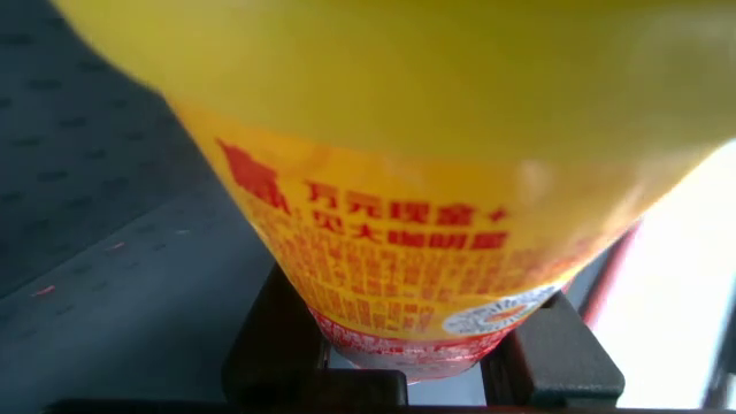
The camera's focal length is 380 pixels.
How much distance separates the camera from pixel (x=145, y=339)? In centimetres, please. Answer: 30.8 cm.
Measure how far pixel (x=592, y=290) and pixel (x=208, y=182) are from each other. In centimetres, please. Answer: It's about 34.3 cm.
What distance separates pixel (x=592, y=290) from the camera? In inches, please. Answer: That's 12.8 in.
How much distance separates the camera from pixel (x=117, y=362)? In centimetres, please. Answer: Around 29.5 cm.
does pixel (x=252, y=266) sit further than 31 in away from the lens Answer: no
